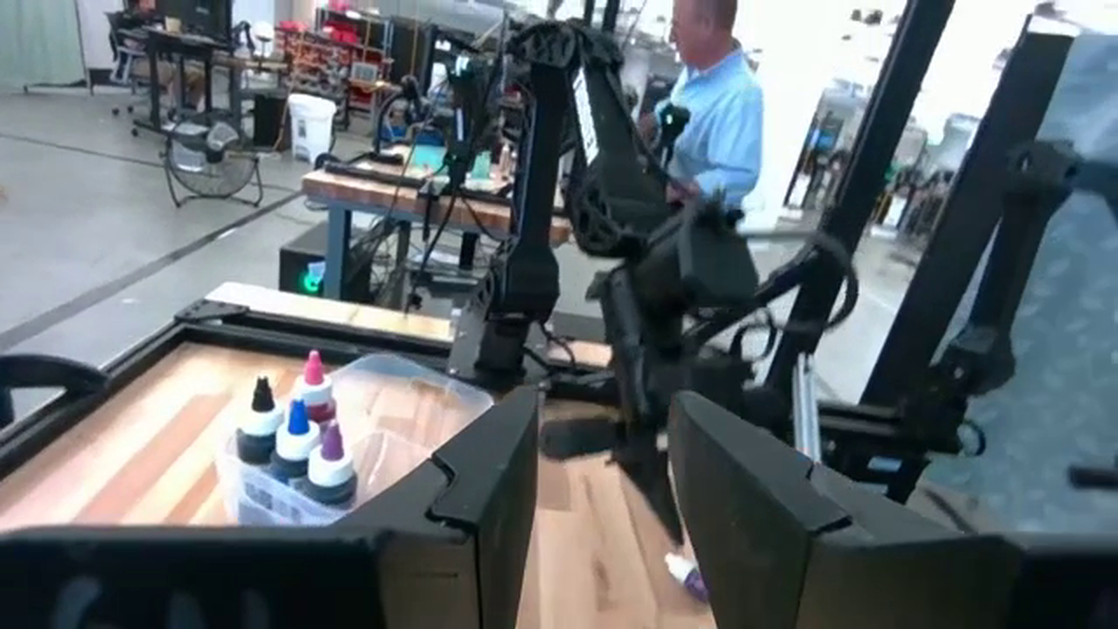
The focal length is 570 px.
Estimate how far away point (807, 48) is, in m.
3.669
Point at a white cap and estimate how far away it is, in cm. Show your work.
Pixel: (297, 446)
Opposite edges: (277, 449), (321, 436)
Apparent span = √((321 - 277)² + (449 - 436)²) = 46 px
Real span ≈ 3.0 cm
Depth = focal length × real span / apparent span = 570 × 3.0 / 46 = 37.2 cm
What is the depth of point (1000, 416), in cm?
228.5
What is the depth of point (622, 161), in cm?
49.2
